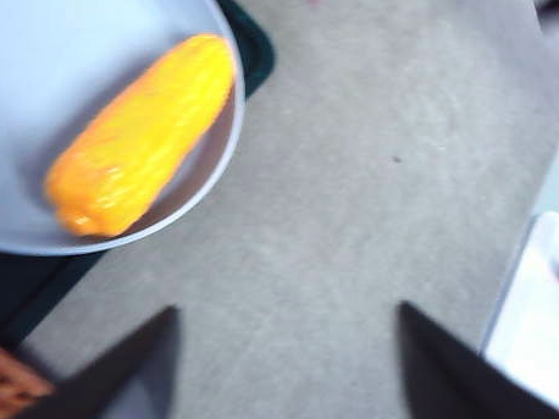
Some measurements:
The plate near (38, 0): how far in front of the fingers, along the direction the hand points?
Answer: 21.5 centimeters in the pointing direction.
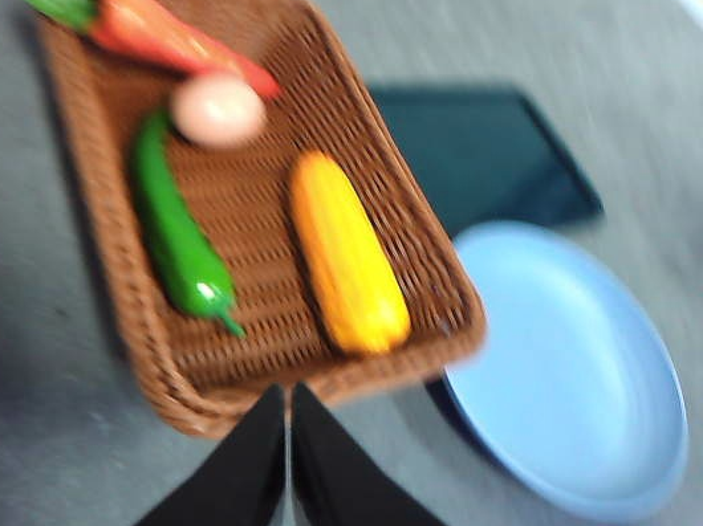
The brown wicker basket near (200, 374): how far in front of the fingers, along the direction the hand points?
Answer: 16.9 centimeters in the pointing direction.
